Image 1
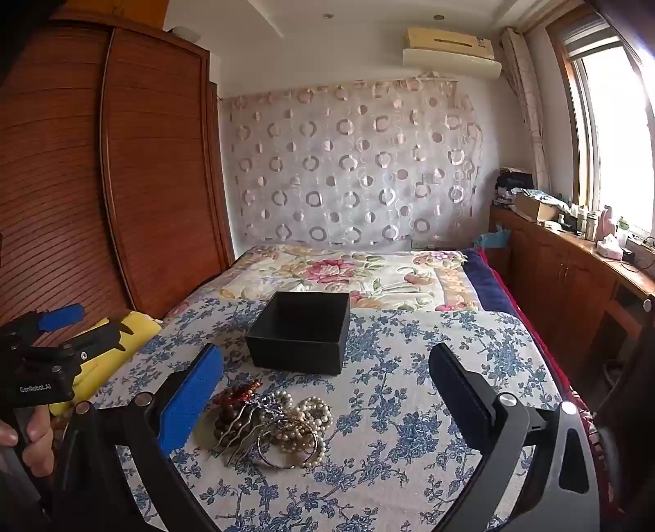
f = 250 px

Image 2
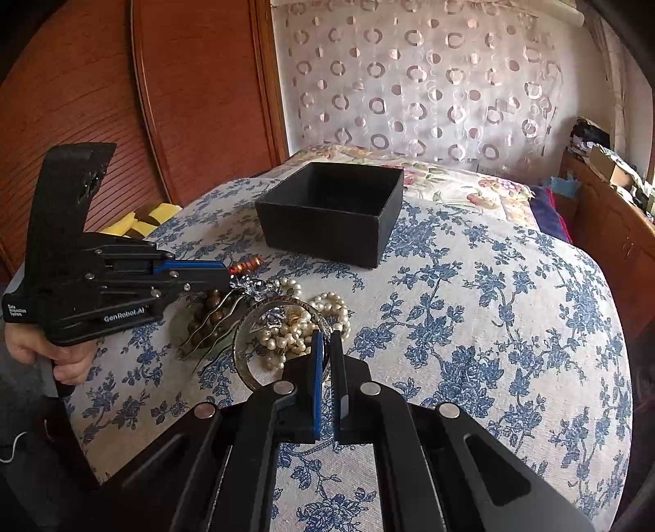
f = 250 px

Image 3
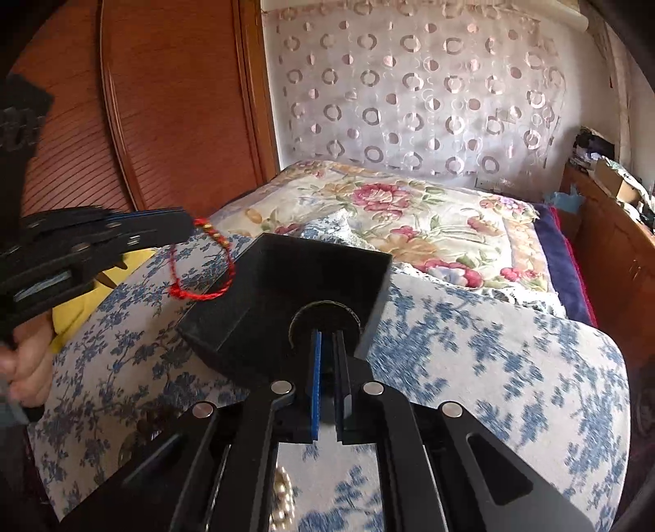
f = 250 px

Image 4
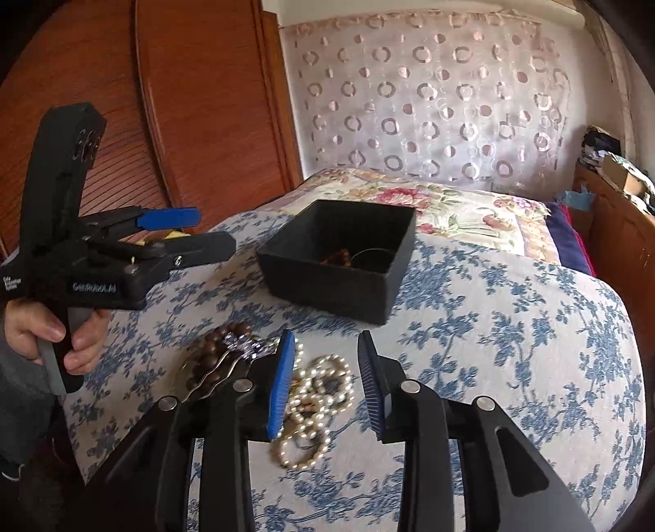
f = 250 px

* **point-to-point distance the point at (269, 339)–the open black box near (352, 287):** 8.7 cm.
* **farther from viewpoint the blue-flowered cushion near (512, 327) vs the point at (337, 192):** The point at (337, 192).
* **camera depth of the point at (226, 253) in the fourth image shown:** 14.3 cm.
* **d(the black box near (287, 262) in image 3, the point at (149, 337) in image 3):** 17.6 cm.
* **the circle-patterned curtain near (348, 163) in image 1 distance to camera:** 198.1 cm.
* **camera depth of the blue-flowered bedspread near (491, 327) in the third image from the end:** 17.1 cm.
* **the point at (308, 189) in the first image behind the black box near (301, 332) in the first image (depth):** 172.9 cm.
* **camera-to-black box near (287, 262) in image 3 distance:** 23.9 cm.
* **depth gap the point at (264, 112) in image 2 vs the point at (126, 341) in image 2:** 95.3 cm.
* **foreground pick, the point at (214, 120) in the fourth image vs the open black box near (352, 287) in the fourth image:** The open black box near (352, 287) in the fourth image.
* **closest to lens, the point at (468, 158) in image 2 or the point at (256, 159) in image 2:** The point at (256, 159) in image 2.
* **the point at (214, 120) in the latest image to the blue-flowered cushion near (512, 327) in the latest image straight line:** 118.1 cm.
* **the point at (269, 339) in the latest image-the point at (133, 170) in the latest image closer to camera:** The point at (269, 339) in the latest image.
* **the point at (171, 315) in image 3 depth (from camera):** 24.4 cm.
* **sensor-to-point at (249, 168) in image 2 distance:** 120.2 cm.
